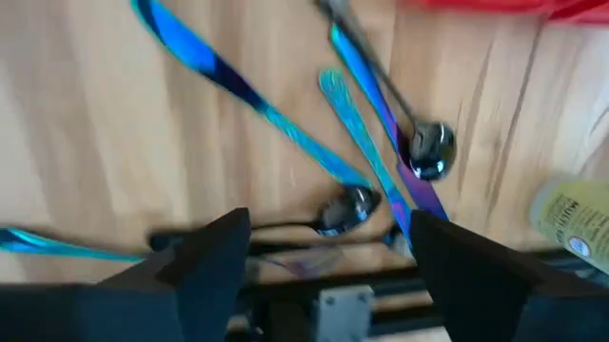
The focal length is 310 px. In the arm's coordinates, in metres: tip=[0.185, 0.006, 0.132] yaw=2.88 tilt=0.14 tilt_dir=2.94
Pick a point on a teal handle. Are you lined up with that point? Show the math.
Teal handle: at (357, 141)
Where the gripper would land: (289, 130)
Error right in the image: about 0.056 m
Error up in the image: about -0.012 m
Image right, in the arm's axes = (cos(yaw), sin(yaw)) = (cos(2.88), sin(2.88)) = (-0.966, 0.259)
Image up, in the arm's axes = (-sin(yaw), cos(yaw)) = (-0.259, -0.966)
Move = error right * image right + error up * image up = 0.056 * (-0.966, 0.259) + (-0.012) * (-0.259, -0.966) = (-0.051, 0.026) m
Target = tip + move = (0.185, 0.006) + (-0.051, 0.026) = (0.134, 0.032) m
Distance to move = sqrt((-0.051)^2 + 0.026^2) = 0.057 m
Lined up (within 0.02 m)? 0.057 >= 0.02, so no
